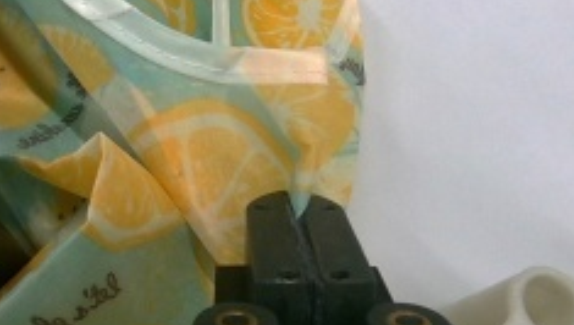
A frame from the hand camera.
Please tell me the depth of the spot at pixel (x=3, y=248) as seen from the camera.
around 78 millimetres
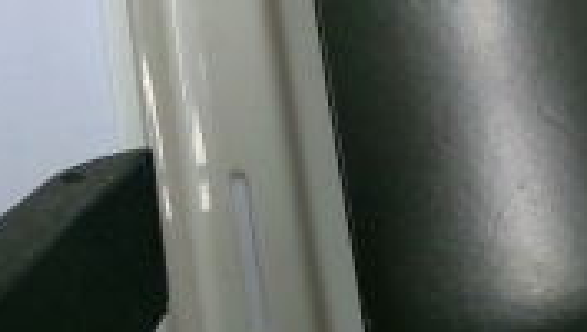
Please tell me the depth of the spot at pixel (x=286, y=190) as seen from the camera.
around 163 millimetres
